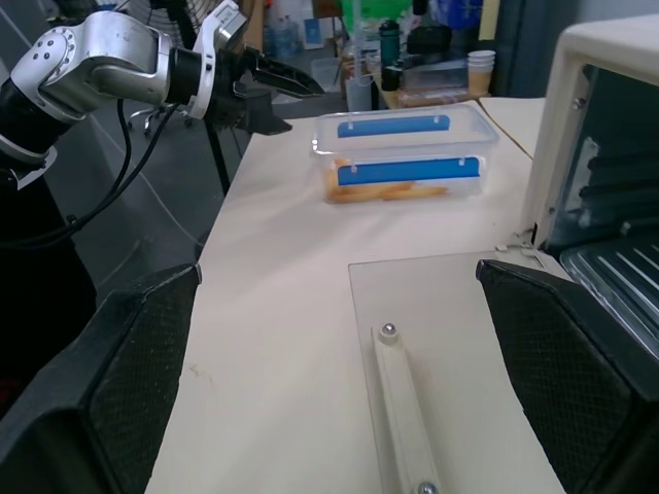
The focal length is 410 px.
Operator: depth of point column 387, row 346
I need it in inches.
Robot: ~10.7 in
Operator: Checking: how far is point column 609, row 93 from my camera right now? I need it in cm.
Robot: ~25.2 cm
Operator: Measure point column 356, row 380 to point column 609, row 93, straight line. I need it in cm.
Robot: ~24.2 cm
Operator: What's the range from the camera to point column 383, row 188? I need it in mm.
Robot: ~441 mm
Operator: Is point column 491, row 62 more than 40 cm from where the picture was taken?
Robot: yes
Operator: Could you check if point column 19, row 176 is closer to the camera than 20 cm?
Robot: no
